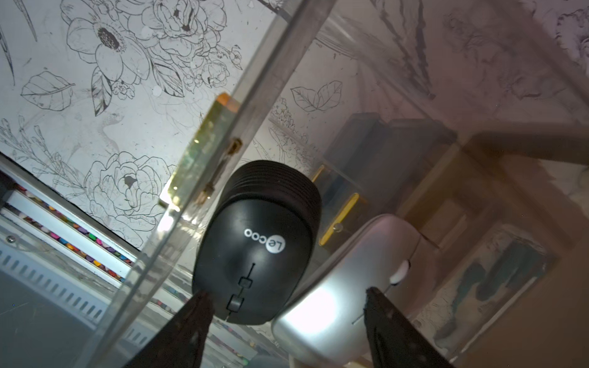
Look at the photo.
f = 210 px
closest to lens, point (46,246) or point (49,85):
Point (49,85).
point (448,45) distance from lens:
0.275 m.
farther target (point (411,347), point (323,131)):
Point (323,131).
